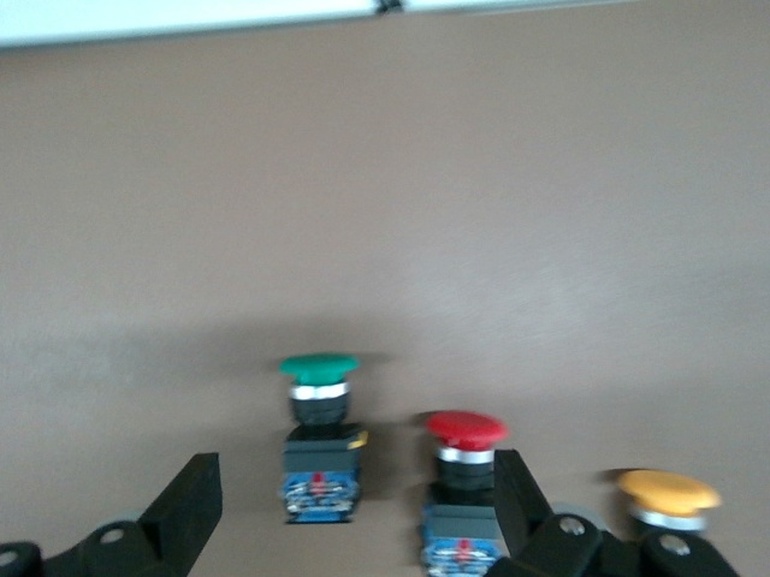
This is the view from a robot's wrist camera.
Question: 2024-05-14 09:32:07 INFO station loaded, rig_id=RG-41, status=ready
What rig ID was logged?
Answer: RG-41

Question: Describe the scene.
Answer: Three push buttons with green, red and yellow-orange mushroom caps are set out on a plain greyish-beige surface. Black gripper fingers reach in from the bottom left and bottom right, and a bright strip runs along the top edge.

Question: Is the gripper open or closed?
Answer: The gripper is open, with its fingers spread apart.

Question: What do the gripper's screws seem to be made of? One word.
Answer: Metal

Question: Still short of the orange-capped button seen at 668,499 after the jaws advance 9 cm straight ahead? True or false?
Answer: false

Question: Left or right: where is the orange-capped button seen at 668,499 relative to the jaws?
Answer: right

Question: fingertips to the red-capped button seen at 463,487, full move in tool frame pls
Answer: 4.7 cm right, then 3.9 cm down, then 4.9 cm forward

